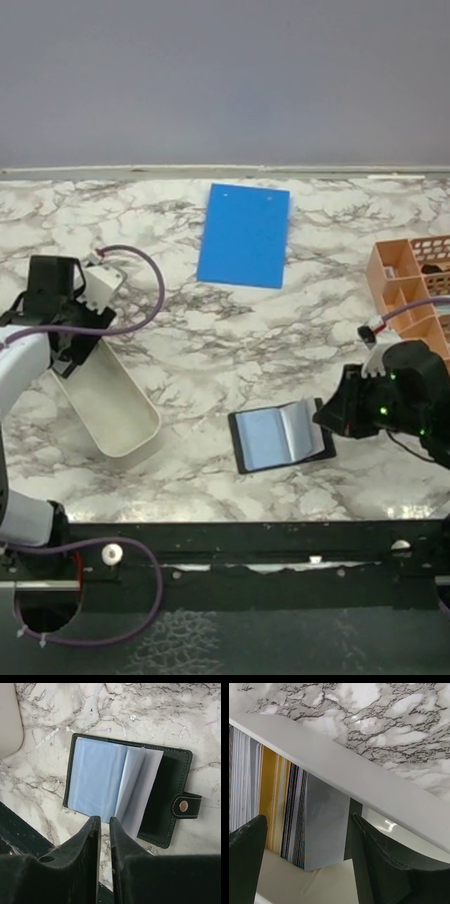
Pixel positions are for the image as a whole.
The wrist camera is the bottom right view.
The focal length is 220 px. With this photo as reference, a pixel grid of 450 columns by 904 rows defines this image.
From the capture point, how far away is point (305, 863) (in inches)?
6.80

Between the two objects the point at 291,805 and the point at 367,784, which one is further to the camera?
the point at 291,805

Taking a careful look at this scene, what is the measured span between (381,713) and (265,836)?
0.119m

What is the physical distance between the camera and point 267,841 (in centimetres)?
17.2

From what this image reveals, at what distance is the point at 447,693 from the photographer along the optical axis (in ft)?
0.494

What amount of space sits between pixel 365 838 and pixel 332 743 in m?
0.089

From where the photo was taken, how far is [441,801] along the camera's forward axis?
16.4 cm

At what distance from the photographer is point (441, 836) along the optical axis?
4.13 inches

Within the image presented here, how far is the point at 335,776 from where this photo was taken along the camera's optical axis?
0.358 feet

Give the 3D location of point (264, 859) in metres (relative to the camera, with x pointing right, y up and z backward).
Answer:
(-0.059, -0.052, -0.168)

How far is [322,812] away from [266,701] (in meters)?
0.108

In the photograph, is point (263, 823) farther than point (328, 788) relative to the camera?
No

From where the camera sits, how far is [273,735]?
0.396 feet

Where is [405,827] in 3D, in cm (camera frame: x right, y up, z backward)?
(2.9, -1.5, -10.0)

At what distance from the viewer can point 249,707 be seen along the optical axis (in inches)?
7.50

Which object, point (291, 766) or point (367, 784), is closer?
point (367, 784)

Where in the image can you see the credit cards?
(269, 804)

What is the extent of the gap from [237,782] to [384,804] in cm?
10.6
